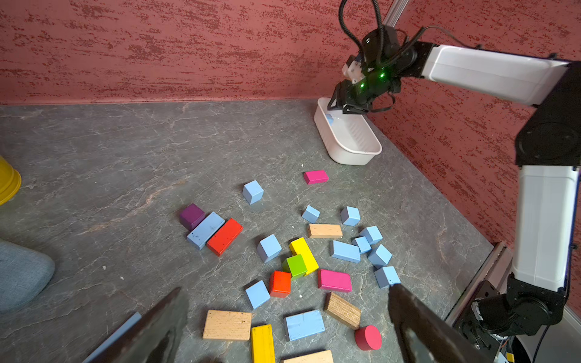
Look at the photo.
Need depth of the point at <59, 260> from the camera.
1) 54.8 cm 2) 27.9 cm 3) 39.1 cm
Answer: 2) 27.9 cm
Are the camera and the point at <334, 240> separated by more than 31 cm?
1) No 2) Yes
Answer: 2) Yes
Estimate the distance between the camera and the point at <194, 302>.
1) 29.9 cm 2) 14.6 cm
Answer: 1) 29.9 cm
